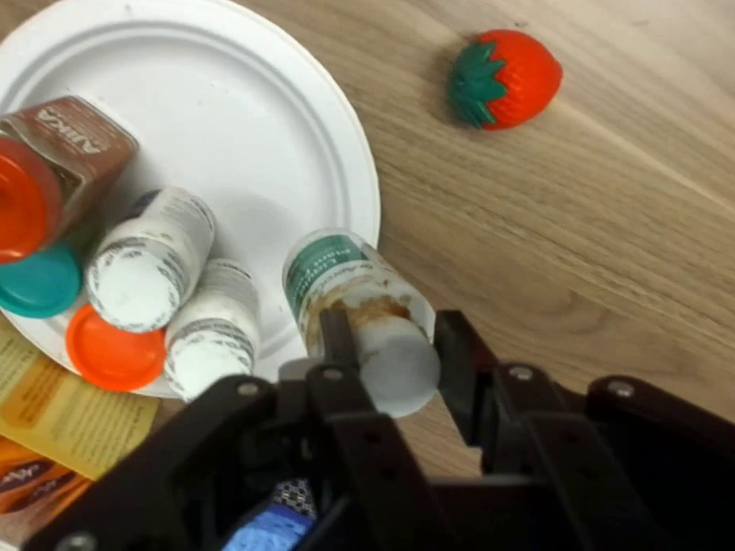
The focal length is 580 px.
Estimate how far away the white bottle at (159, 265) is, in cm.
24.9
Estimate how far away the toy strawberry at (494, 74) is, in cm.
25.4
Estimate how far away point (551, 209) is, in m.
0.312
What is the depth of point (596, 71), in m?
0.283
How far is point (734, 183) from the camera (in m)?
0.303
